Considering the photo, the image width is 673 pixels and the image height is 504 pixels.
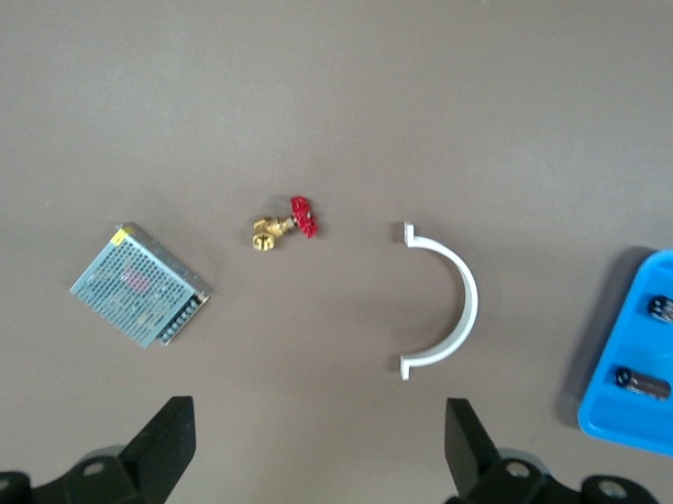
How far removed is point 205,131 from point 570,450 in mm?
653

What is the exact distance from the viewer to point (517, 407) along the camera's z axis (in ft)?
1.892

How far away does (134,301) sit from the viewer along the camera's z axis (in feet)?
1.681

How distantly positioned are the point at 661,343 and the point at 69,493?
0.686 m

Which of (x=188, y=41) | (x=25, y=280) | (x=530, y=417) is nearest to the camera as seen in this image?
(x=188, y=41)

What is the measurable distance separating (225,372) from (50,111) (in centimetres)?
37.3

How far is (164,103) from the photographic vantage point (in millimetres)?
494

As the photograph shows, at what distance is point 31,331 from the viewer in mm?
543

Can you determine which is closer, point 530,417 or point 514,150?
point 514,150

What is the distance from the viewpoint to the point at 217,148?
0.504 meters

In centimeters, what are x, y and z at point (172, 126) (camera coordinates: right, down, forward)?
(-19.0, -14.5, 49.9)

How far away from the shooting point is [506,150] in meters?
0.510

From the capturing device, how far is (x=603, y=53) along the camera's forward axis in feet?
1.609

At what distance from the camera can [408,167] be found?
1.681ft

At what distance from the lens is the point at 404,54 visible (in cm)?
48.8

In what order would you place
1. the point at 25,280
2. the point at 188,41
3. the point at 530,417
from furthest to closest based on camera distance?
the point at 530,417
the point at 25,280
the point at 188,41

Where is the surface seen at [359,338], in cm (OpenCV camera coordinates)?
(3.0, 11.3, 55.3)

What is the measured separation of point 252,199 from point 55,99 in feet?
0.805

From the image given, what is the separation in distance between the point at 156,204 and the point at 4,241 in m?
0.190

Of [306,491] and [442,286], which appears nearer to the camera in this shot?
[442,286]

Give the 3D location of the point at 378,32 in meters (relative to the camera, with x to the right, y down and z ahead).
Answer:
(0.048, -0.248, 0.483)

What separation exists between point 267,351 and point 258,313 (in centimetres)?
5.4
